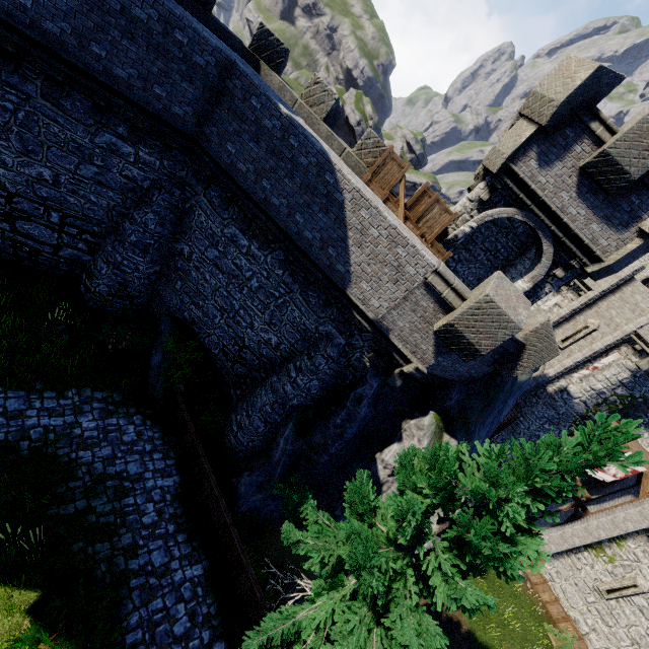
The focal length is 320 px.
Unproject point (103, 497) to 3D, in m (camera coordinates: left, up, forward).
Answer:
(6.39, -5.01, 9.40)

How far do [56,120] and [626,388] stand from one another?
1254 inches

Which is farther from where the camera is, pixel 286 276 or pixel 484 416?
pixel 484 416

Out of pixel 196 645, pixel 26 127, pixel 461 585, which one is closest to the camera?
pixel 461 585

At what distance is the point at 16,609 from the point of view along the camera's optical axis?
6.63 m

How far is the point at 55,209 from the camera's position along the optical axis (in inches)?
452

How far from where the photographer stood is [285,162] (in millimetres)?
9734

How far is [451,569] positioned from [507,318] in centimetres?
582

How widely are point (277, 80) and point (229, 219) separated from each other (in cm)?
613

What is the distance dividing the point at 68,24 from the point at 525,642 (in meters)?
31.6

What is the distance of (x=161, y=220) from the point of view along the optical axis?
39.4 feet

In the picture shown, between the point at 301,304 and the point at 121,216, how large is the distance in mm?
7619

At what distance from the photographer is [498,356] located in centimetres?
1114

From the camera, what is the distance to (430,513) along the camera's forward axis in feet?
23.6

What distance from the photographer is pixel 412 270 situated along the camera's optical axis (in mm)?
9477

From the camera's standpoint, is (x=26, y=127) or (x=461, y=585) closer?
(x=461, y=585)

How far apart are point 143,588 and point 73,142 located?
13.0 metres

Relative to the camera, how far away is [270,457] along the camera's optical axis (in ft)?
40.7

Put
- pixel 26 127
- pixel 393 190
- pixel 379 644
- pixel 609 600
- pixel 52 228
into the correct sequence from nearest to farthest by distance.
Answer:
pixel 379 644 < pixel 26 127 < pixel 52 228 < pixel 609 600 < pixel 393 190

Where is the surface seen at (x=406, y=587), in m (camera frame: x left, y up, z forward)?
(-1.76, -5.66, 6.98)

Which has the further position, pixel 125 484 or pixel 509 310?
pixel 125 484

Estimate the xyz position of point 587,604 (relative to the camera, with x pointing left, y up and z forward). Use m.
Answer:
(-15.95, -17.00, 19.67)

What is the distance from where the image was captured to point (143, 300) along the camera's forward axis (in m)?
13.8
